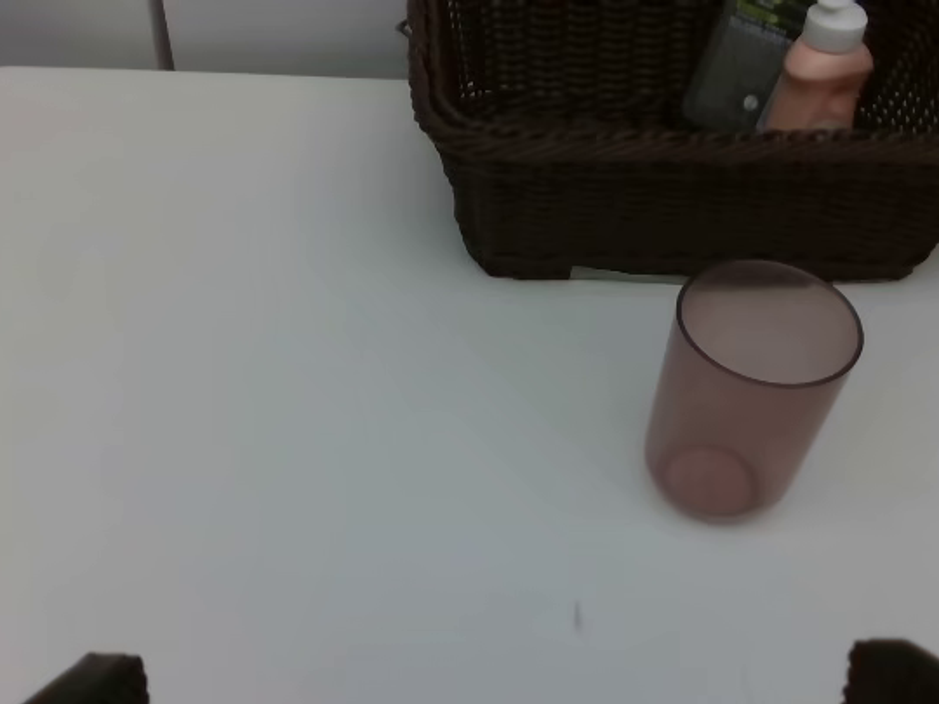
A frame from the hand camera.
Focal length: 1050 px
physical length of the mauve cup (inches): 4.2
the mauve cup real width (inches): 2.5
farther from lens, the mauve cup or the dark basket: dark basket
